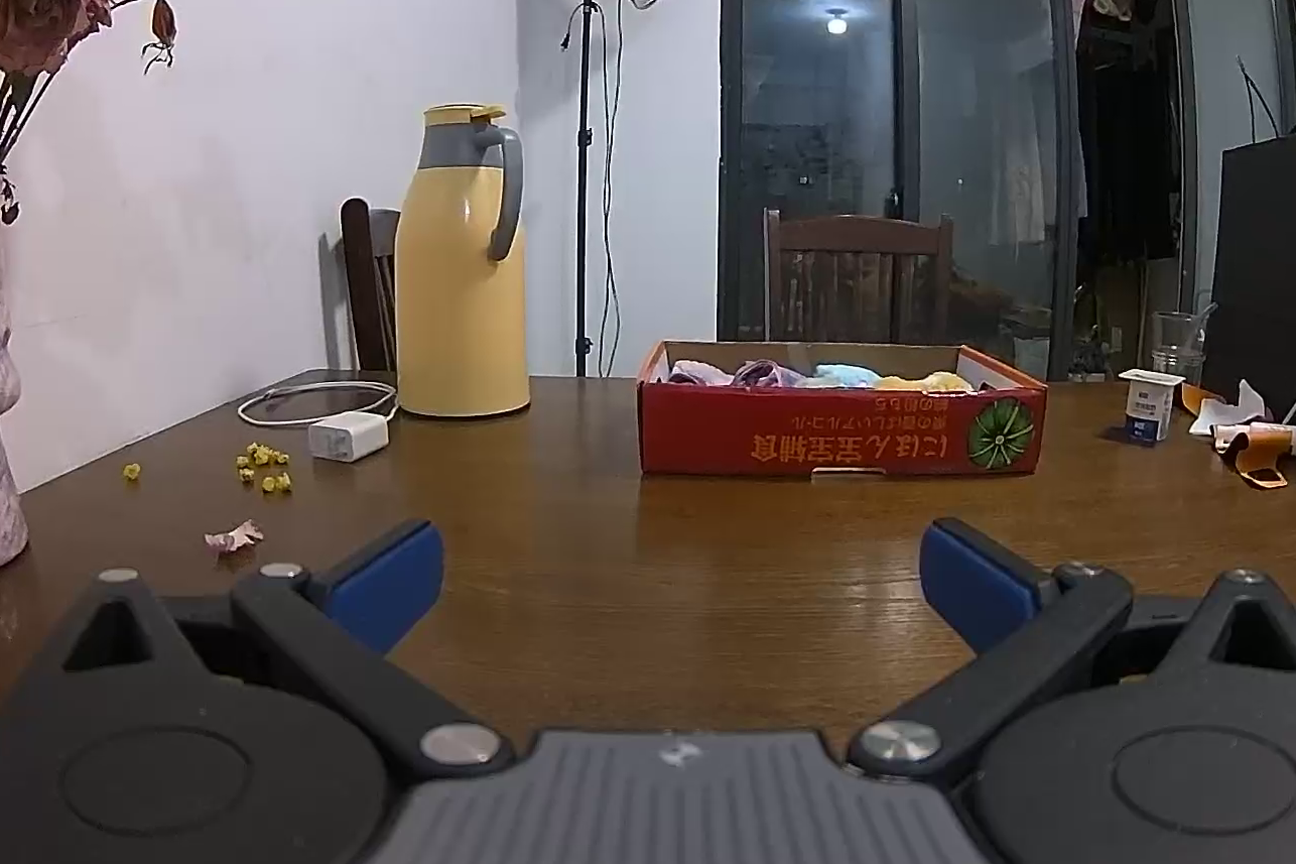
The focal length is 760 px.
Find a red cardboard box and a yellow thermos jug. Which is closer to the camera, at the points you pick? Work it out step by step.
Red cardboard box: at (838, 439), depth ≈ 55.8 cm
Yellow thermos jug: at (465, 262), depth ≈ 69.5 cm
Comparison: 55.8 < 69.5
Answer: red cardboard box
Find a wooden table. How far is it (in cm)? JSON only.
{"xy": [687, 554], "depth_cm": 42.8}
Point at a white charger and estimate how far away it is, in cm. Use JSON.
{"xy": [347, 439], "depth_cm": 56.5}
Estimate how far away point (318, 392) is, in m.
0.81
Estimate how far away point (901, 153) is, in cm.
225.5
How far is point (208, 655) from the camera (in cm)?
8.1
